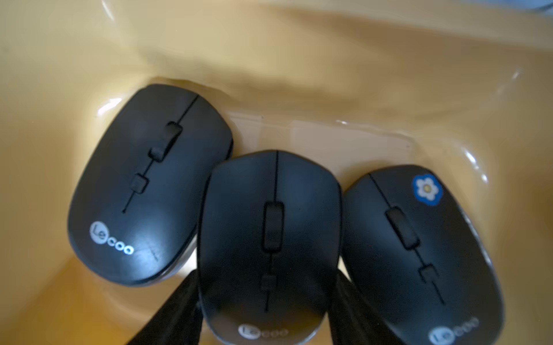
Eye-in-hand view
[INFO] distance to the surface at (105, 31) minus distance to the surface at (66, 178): -0.020 metres
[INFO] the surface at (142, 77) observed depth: 0.096 metres
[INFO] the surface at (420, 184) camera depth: 0.089 metres
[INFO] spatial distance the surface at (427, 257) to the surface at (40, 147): 0.173 metres
